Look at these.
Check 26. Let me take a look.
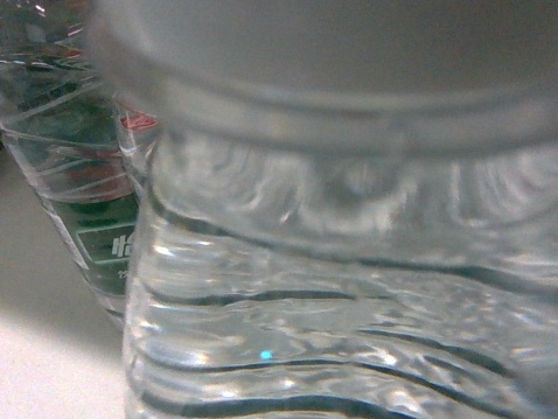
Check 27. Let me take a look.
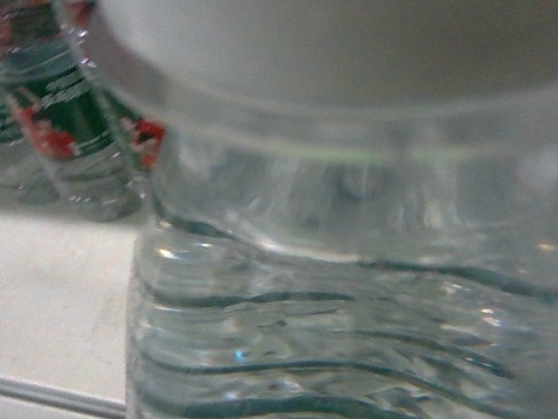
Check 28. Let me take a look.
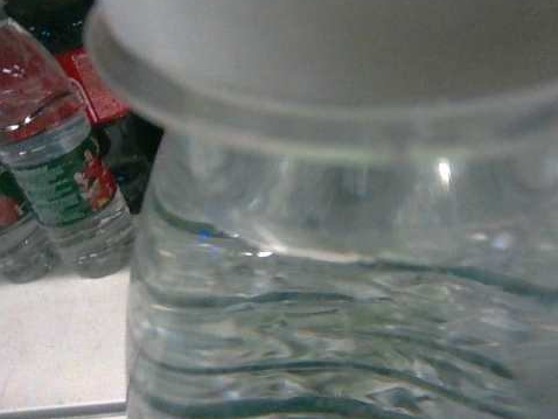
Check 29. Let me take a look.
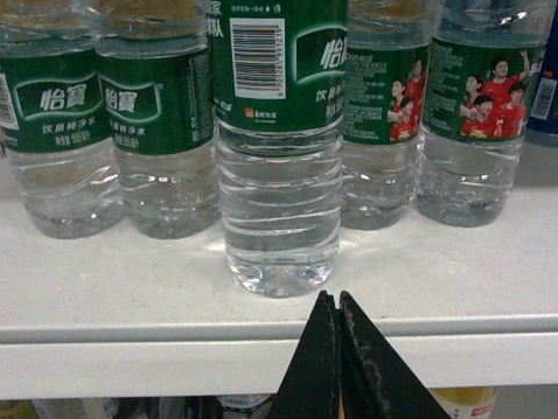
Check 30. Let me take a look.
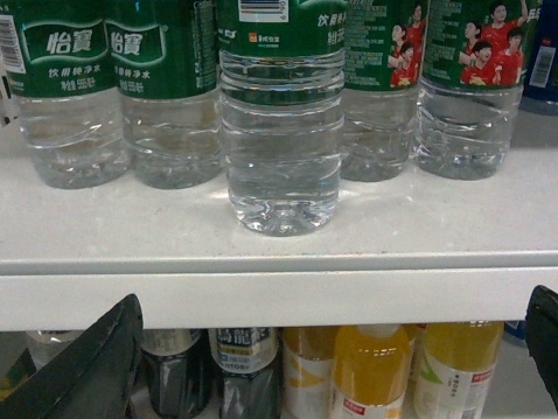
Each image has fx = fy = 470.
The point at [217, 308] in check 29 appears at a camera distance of 9.6 in.
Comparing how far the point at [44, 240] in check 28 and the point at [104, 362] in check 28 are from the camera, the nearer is the point at [104, 362] in check 28.
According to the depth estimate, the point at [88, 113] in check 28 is 13.2 in from the camera.
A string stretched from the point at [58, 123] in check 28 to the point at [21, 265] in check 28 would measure 5.4 in.
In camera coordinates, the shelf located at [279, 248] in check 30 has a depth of 9.6 in.
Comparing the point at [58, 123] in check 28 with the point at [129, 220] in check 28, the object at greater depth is the point at [129, 220] in check 28.
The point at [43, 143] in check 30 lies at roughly 11.2 in from the camera.
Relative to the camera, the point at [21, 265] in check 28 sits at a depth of 14.5 in.
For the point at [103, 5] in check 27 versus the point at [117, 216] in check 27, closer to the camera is the point at [103, 5] in check 27.
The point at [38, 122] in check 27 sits 10.3 in from the camera.
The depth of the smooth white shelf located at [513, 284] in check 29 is 10.2 in.
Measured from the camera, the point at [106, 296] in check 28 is 14.2 in away.
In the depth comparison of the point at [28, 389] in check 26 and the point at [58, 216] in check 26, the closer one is the point at [58, 216] in check 26.
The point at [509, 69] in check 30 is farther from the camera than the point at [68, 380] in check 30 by 7.6 in.
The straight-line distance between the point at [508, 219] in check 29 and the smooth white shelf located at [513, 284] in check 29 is 2.8 in.
